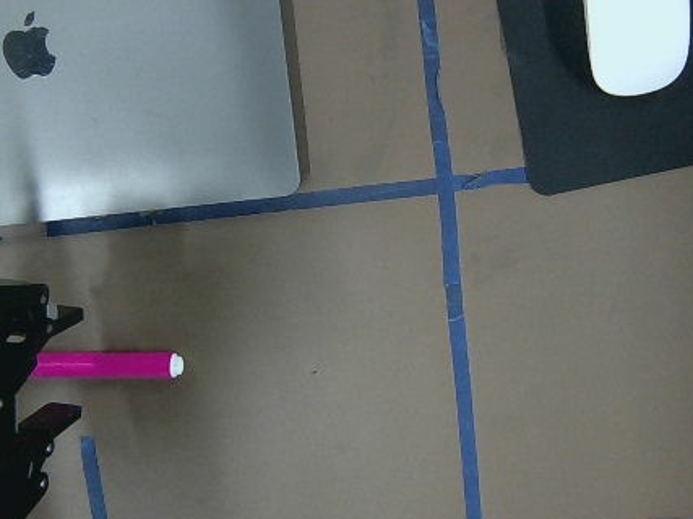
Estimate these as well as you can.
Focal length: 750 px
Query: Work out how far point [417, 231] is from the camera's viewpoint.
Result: Approximately 47 cm.
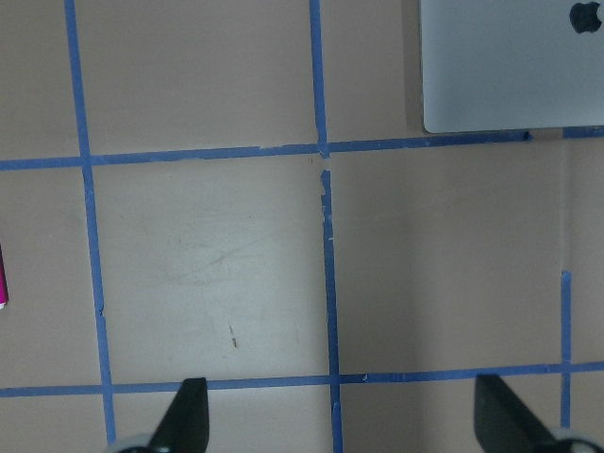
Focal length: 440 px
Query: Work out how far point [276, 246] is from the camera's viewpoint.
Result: Approximately 45 cm.
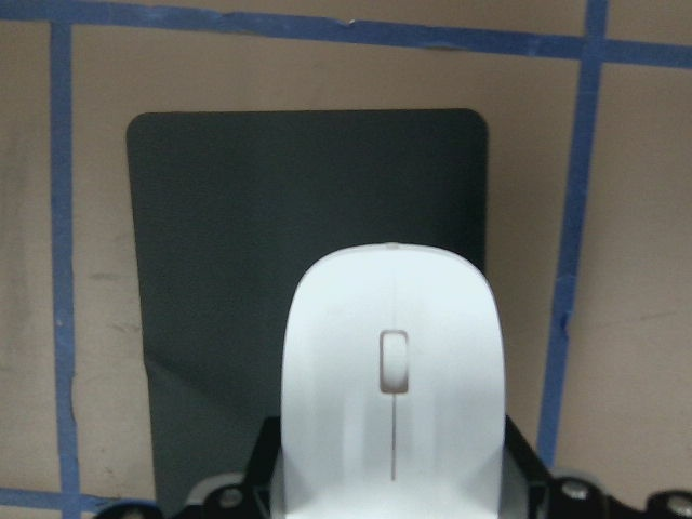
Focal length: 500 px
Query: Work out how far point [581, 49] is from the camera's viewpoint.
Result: Approximately 22 cm.
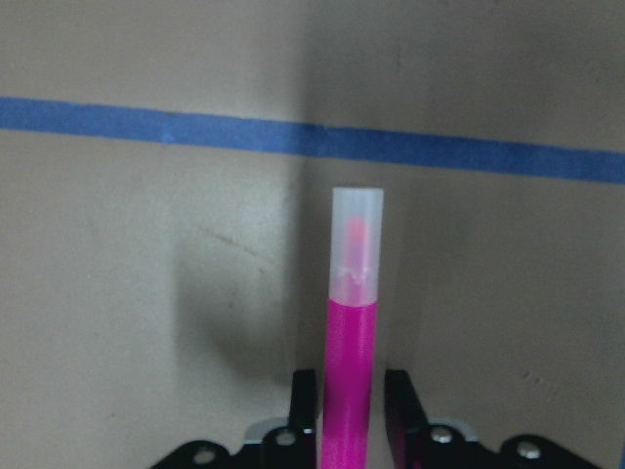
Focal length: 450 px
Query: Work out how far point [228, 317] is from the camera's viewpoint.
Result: Approximately 15 cm.
